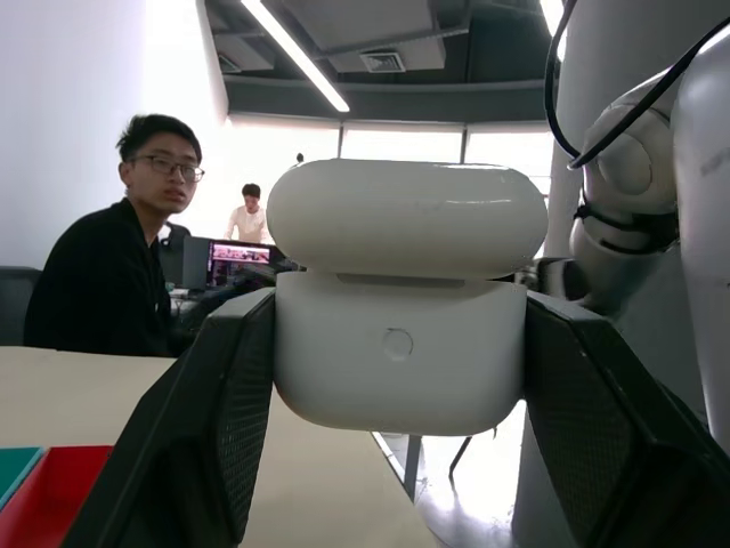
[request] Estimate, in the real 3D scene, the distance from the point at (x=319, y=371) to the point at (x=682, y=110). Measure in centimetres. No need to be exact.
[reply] 24 centimetres
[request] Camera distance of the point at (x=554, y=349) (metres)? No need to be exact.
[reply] 0.08 metres
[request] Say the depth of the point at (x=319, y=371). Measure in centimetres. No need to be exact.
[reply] 9 centimetres
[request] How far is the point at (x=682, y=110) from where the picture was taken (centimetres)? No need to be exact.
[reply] 22 centimetres
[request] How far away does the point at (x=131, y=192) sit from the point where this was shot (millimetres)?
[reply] 950 millimetres
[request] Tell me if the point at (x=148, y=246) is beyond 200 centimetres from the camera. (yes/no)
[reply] no
